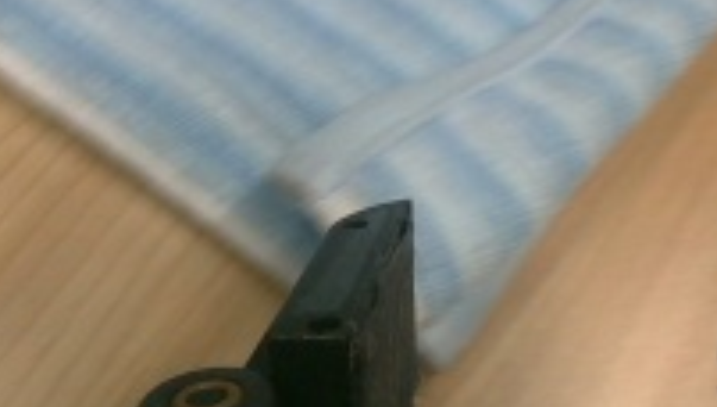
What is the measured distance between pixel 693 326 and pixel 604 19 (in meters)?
0.09

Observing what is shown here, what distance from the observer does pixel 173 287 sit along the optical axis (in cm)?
16.1

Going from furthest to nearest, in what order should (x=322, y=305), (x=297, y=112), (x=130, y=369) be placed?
(x=297, y=112), (x=130, y=369), (x=322, y=305)

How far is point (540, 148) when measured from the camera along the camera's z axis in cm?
18.2

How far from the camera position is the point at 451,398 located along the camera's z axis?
0.15 meters

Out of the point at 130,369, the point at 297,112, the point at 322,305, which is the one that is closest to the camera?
the point at 322,305

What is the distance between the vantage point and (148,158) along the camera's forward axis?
17.3 cm

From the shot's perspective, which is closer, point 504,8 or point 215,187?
point 215,187

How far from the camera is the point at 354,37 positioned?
192 mm

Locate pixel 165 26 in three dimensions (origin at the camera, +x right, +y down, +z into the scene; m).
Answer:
(-0.042, -0.040, 0.188)

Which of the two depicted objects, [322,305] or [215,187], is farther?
[215,187]

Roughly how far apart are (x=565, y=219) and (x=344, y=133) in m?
0.05

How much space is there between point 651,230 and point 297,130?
3.36 inches

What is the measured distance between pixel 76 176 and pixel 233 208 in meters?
0.03

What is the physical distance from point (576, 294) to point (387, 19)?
82 mm

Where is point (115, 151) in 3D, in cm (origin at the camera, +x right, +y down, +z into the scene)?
(-4.9, -1.0, 17.3)

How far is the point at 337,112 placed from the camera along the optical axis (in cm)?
18.3

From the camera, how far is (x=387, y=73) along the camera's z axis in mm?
189

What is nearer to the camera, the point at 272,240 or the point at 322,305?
the point at 322,305

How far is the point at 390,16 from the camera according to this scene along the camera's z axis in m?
0.20

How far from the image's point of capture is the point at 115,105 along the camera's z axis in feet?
0.58

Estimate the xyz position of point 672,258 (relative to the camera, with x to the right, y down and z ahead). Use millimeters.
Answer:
(74, 13, 174)

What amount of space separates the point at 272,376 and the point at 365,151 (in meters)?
0.10
